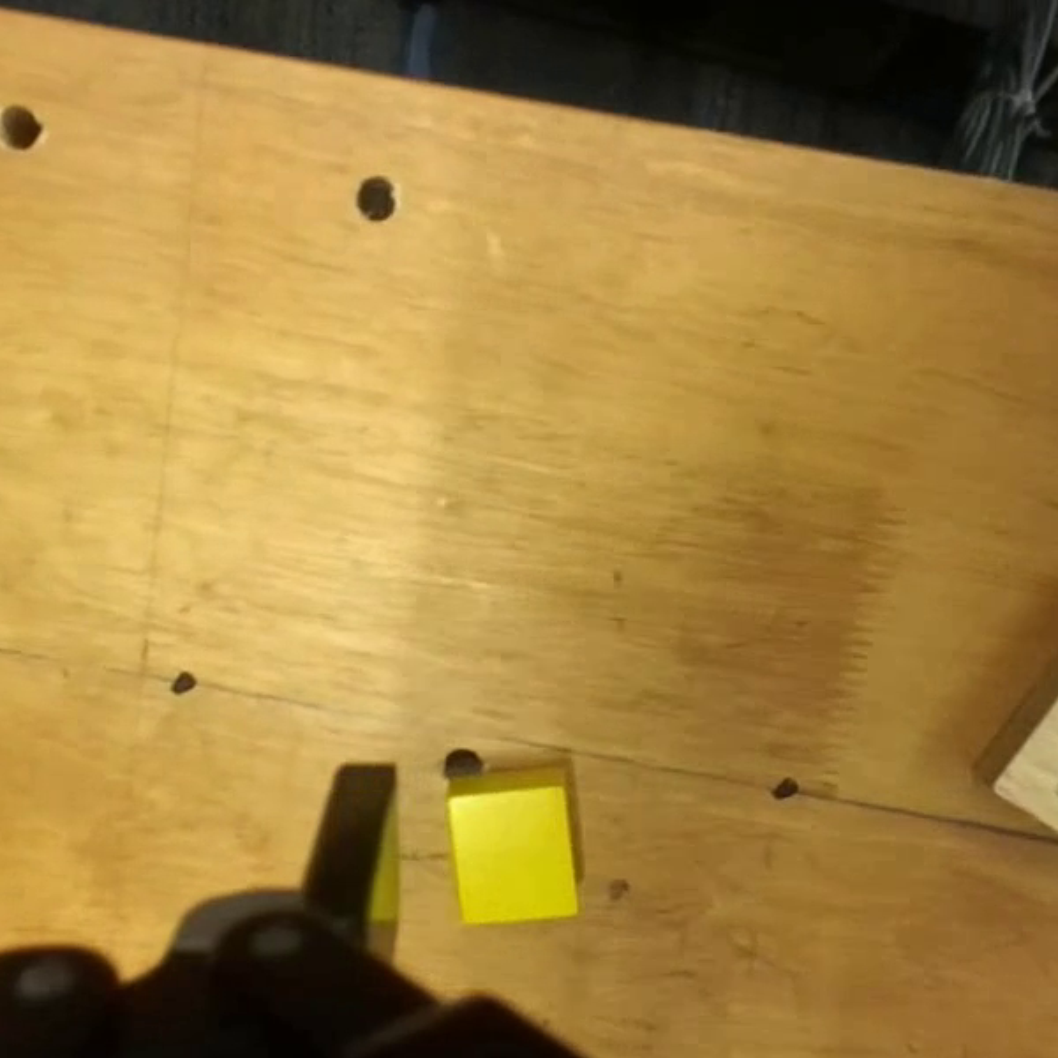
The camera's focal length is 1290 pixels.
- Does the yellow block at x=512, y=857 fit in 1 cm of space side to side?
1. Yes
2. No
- 2. No
